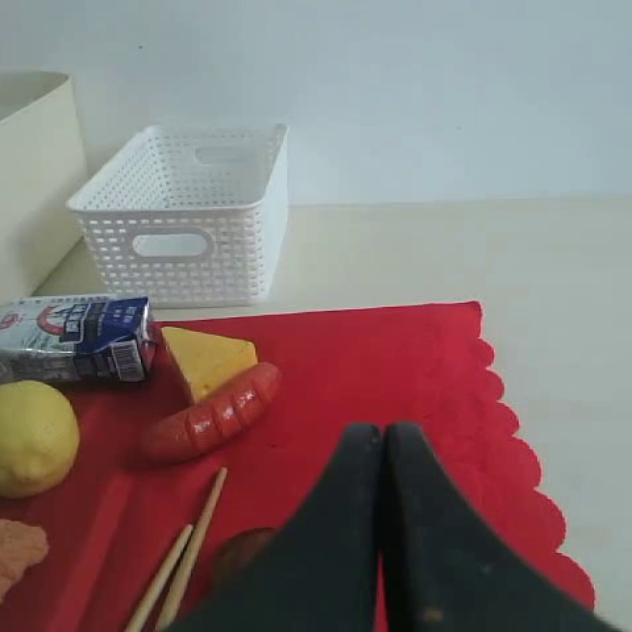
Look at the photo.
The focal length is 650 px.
(1) Am I, at my fingertips, closer than 10 centimeters to the chopsticks at (186, 568)? Return a boolean.
Solution: False
